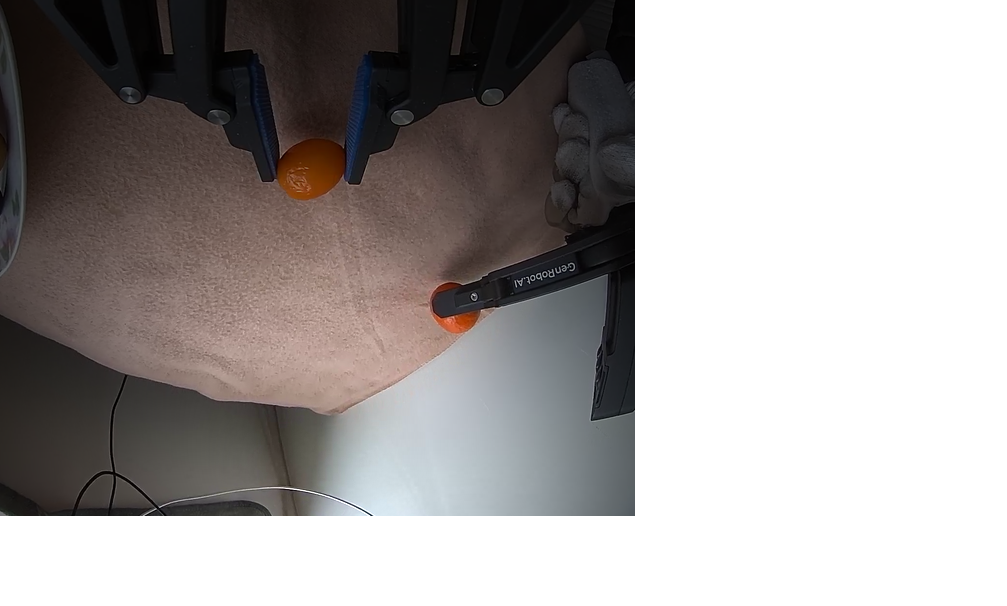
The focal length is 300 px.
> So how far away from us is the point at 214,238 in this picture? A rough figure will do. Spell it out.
one hundred fifty-five millimetres
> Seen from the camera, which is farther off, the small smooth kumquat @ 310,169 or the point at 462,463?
the point at 462,463
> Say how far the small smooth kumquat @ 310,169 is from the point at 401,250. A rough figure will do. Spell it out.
one hundred one millimetres
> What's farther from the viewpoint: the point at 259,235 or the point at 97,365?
the point at 97,365
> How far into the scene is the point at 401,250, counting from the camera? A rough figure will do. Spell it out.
one hundred ninety-one millimetres
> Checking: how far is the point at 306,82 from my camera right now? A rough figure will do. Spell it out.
one hundred eleven millimetres
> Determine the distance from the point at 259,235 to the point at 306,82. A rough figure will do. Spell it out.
eighty-five millimetres
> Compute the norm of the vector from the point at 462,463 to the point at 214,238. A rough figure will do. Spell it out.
three hundred millimetres
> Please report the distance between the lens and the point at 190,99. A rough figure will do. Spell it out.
sixty-seven millimetres
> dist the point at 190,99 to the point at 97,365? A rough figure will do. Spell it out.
three hundred ninety millimetres
